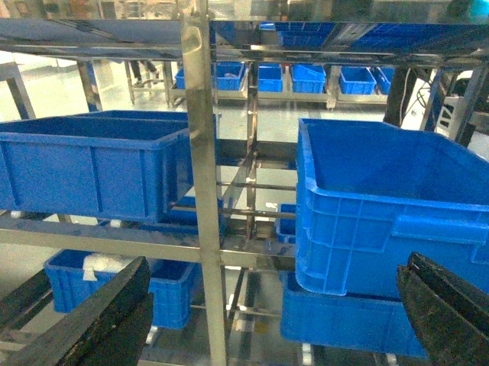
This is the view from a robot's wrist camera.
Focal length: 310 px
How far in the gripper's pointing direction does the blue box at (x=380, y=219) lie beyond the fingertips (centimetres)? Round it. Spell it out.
twenty-three centimetres

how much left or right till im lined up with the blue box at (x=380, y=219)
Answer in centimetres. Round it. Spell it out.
right fifteen centimetres

